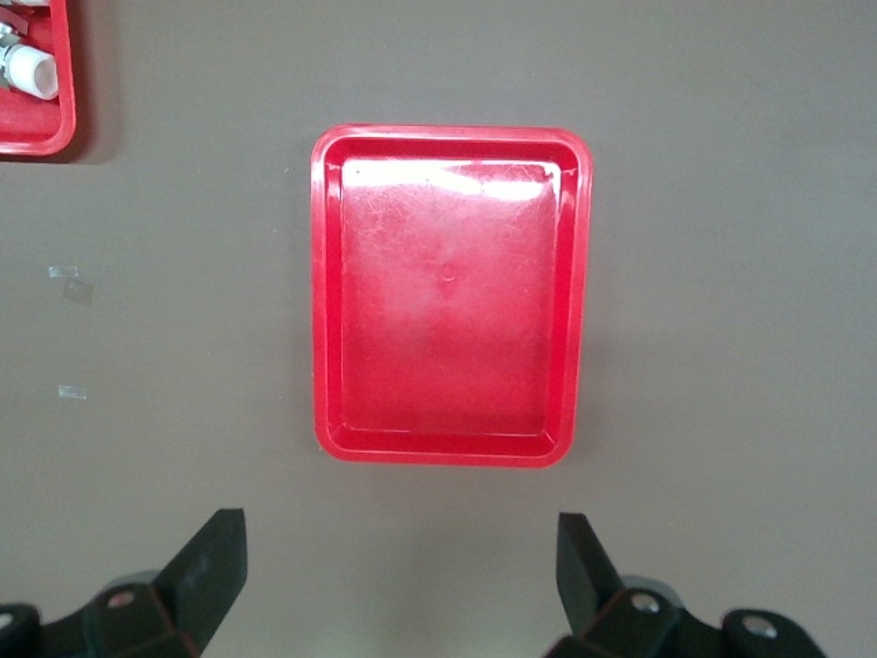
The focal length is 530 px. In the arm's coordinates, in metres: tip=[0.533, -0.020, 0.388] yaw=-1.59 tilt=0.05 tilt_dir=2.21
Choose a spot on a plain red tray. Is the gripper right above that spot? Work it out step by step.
Plain red tray: at (448, 246)
Going straight down, the gripper lands at: (441, 334)
Gap right in the image ≈ 0.008 m
Gap up in the image ≈ 0.090 m
Image right, in the arm's axes = (cos(yaw), sin(yaw)) = (cos(-1.59), sin(-1.59)) = (-0.019, -1.000)
Image up, in the arm's axes = (-sin(yaw), cos(yaw)) = (1.000, -0.019)
Move = gap right × image right + gap up × image up = 0.008 × (-0.019, -1.000) + 0.090 × (1.000, -0.019) = (0.090, -0.010) m
New position = tip + move = (0.533, -0.020) + (0.090, -0.010) = (0.623, -0.030) m
Distance to move = √(0.090² + (-0.010)²) = 0.091 m
Lined up (within 0.02 m)? 0.091 ≥ 0.02, so no
